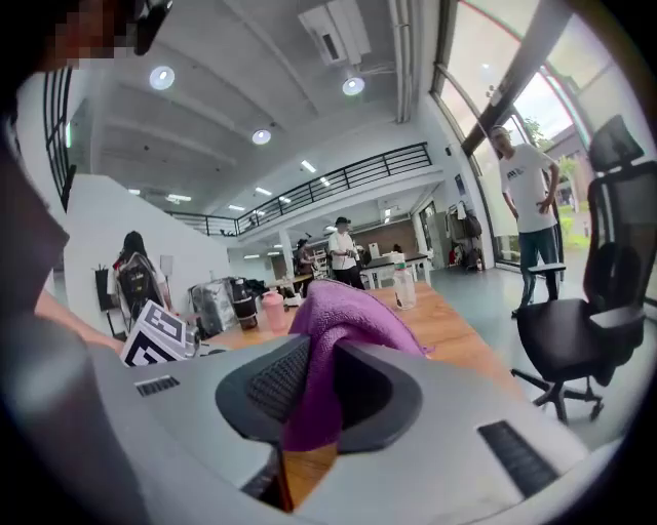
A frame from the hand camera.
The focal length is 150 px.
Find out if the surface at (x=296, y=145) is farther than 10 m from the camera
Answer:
Nope
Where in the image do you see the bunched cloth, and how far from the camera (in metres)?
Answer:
(x=344, y=318), 0.1 m
